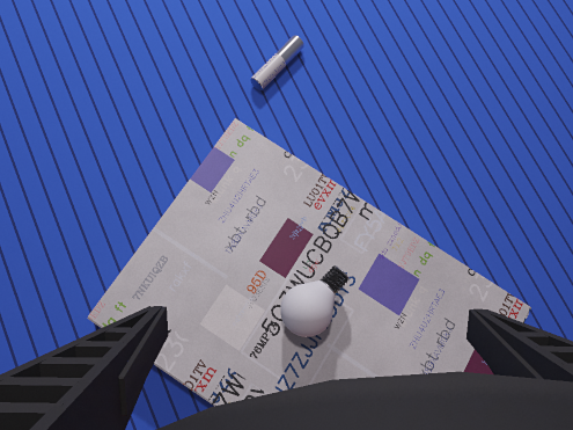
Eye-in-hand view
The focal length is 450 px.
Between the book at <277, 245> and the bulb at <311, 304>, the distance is 1.8 in.
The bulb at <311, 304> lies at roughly 8.7 in from the camera.
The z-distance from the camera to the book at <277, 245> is 10.0 in.
